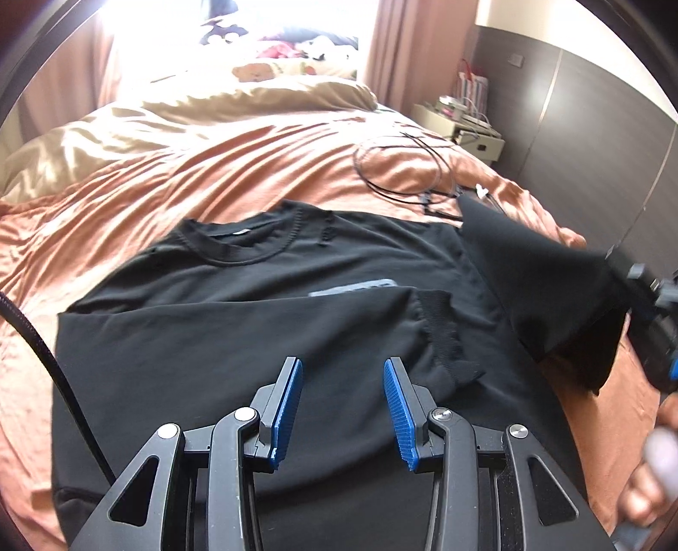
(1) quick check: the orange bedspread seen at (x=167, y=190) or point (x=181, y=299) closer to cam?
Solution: point (x=181, y=299)
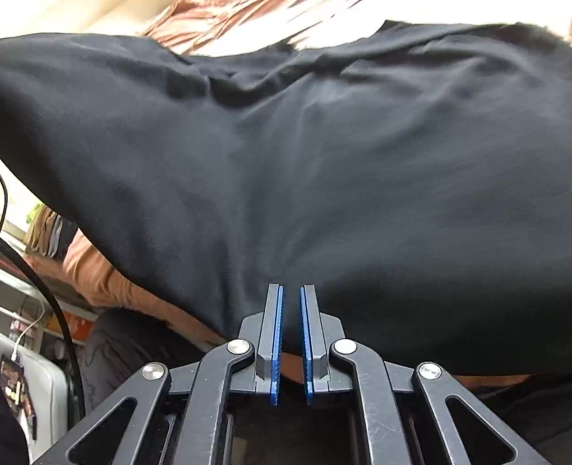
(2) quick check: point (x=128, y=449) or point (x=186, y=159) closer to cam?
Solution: point (x=128, y=449)
